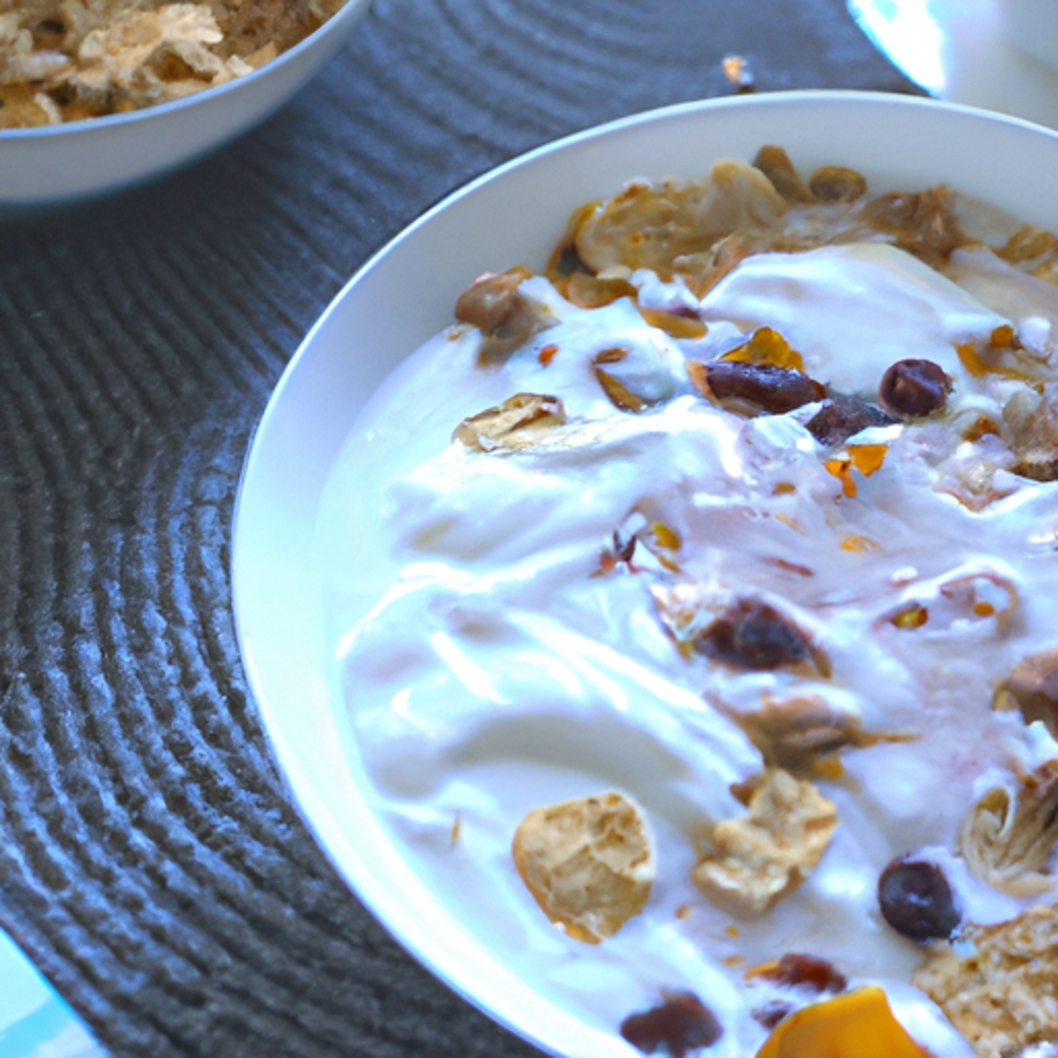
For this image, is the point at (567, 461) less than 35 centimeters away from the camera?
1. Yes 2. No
1. Yes
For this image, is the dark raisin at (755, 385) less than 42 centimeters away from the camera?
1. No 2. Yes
2. Yes
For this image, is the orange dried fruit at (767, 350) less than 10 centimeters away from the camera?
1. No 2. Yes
1. No
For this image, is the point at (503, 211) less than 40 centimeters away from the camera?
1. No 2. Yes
2. Yes
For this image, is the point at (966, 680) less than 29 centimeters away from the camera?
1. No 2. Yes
2. Yes
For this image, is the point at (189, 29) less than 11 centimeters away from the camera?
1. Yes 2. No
2. No
